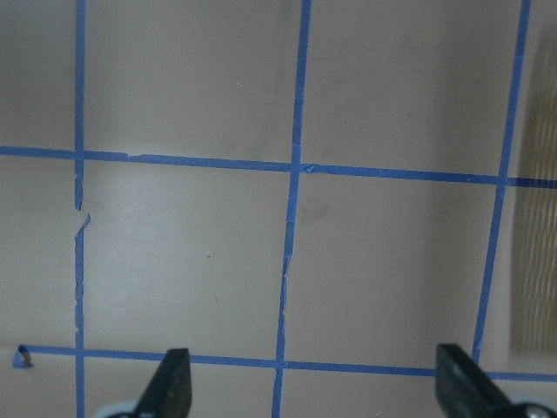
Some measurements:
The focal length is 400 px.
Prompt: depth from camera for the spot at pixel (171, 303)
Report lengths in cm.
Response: 48.9 cm.

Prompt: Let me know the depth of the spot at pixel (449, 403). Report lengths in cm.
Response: 13.4 cm.

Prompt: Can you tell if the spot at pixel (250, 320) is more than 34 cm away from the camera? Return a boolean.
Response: True

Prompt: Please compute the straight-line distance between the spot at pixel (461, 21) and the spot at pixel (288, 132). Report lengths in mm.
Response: 223 mm.

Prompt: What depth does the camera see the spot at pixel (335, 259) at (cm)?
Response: 48.0 cm.

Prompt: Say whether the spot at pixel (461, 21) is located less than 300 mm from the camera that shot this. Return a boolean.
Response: False

